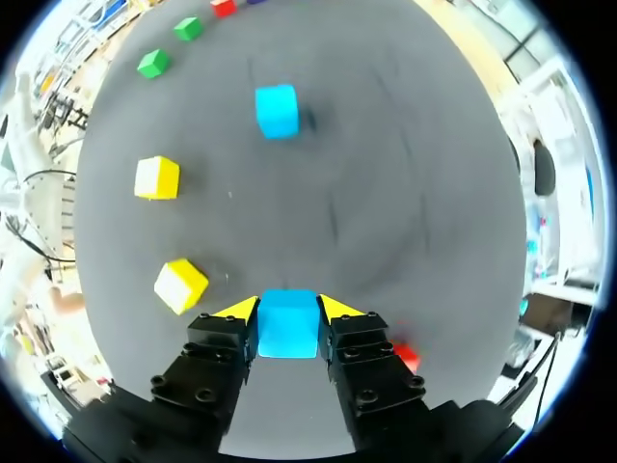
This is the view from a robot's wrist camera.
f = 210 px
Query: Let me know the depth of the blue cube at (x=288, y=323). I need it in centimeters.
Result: 8.4 cm.
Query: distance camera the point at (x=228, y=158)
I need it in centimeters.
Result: 16.3 cm.
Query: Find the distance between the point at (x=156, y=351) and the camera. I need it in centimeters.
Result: 16.2 cm.
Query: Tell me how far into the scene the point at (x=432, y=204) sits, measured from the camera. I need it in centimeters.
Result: 15.1 cm.
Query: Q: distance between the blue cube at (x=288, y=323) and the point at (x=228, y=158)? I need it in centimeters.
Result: 14.0 cm.
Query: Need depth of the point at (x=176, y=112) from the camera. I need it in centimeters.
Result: 17.0 cm.
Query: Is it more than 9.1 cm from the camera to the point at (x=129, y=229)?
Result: Yep.
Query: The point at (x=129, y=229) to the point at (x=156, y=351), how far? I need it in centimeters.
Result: 14.5 cm.
